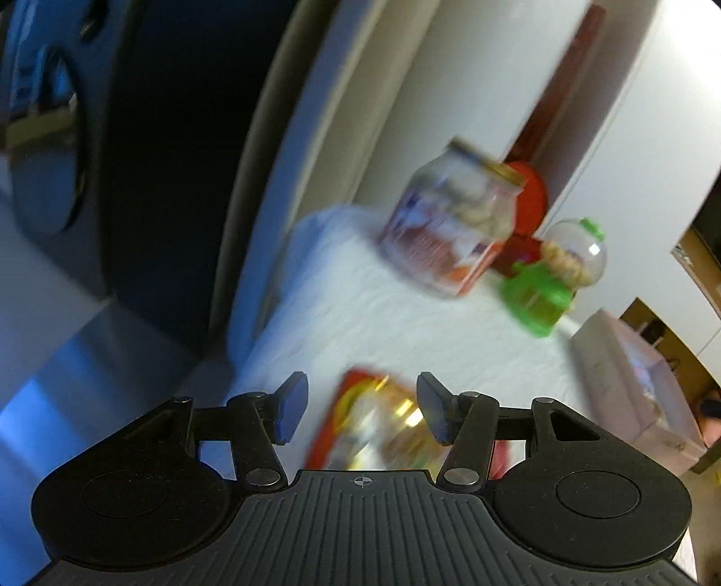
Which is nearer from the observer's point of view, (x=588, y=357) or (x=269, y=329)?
(x=269, y=329)

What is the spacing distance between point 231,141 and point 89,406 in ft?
1.943

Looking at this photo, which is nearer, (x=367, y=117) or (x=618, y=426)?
(x=618, y=426)

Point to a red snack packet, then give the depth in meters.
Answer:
(379, 424), 0.186 meters

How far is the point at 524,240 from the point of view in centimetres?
67.9

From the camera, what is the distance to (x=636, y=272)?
2.623ft

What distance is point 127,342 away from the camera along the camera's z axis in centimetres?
66.1

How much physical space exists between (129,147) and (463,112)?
2.199 feet

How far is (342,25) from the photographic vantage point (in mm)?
339

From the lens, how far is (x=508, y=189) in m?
0.300

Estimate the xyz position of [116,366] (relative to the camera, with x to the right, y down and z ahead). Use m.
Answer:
(-0.553, 0.152, 0.605)

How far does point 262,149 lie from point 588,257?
0.497 meters

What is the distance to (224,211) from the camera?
1.778 ft

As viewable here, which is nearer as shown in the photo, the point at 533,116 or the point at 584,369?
the point at 584,369

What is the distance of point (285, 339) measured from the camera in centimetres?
22.1

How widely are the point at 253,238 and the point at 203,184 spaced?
0.445 feet

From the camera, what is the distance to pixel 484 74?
52.5cm

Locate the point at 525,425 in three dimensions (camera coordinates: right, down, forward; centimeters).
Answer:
(4.7, 3.6, 8.5)
